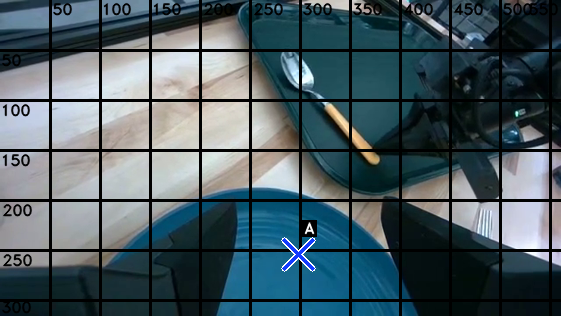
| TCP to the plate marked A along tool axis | 113 mm |
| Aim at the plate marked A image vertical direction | down |
